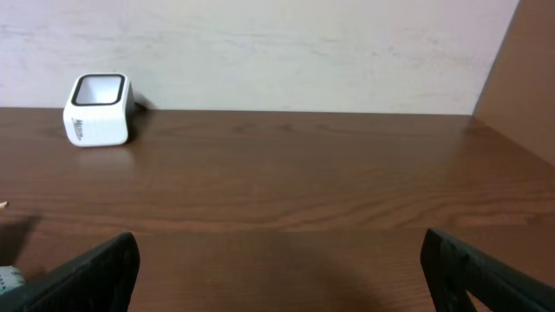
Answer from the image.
the spot at pixel (146, 104) camera distance - 58.3 cm.
dist the spot at pixel (204, 95) to the spot at pixel (473, 44) - 56.1 cm.
closer to viewer the spot at pixel (473, 44) vs the spot at pixel (463, 245) - The spot at pixel (463, 245).
the spot at pixel (275, 146) depth (from camera) - 48.0 cm.
measured depth of the spot at pixel (531, 28) - 51.4 cm.
the spot at pixel (212, 22) camera depth - 51.4 cm.
the spot at pixel (204, 95) depth - 58.3 cm.
the spot at pixel (146, 104) distance from the spot at pixel (463, 245) - 61.1 cm.
